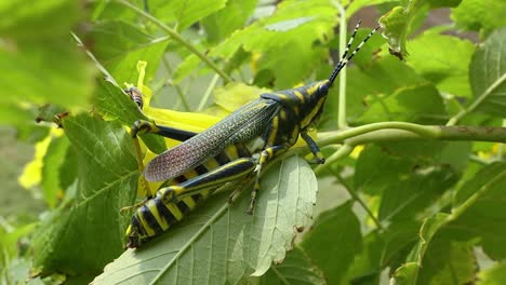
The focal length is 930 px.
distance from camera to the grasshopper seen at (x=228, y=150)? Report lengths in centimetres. 18.4
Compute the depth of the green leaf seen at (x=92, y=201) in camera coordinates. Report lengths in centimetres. 19.1
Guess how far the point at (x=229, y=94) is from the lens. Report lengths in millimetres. 206
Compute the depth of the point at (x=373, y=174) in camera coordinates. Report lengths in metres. 0.253
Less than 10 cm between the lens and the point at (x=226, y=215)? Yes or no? No
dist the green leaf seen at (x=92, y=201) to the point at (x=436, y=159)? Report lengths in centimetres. 9.7
